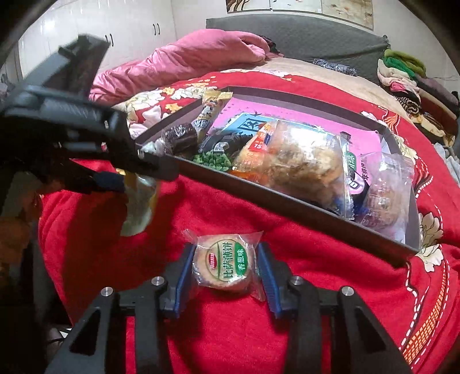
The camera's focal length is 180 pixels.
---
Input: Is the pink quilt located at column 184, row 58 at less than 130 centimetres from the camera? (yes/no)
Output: yes
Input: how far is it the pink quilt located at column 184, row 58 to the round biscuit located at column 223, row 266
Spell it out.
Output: seventy-nine centimetres
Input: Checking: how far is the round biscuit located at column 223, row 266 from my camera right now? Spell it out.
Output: ten centimetres
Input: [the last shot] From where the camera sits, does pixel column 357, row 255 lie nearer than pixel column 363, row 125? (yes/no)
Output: yes
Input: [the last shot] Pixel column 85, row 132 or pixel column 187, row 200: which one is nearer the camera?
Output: pixel column 85, row 132
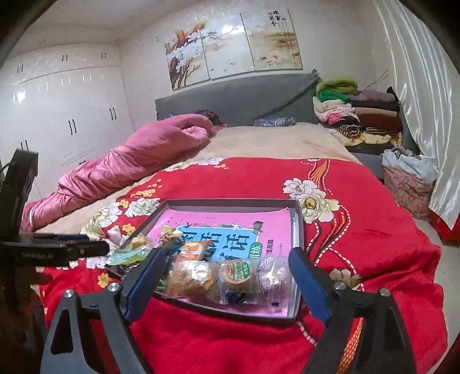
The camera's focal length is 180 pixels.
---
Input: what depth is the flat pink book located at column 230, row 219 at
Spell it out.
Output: thirty-five centimetres
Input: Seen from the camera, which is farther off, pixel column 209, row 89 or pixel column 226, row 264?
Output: pixel column 209, row 89
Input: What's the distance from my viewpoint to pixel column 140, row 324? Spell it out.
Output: seventeen centimetres
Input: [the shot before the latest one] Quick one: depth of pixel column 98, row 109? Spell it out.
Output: six centimetres
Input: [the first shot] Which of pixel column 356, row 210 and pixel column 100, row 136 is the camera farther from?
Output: pixel column 356, row 210
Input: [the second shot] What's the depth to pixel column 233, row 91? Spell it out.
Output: one hundred eighty-two centimetres
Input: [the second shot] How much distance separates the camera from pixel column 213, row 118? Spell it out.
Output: one hundred eighty centimetres
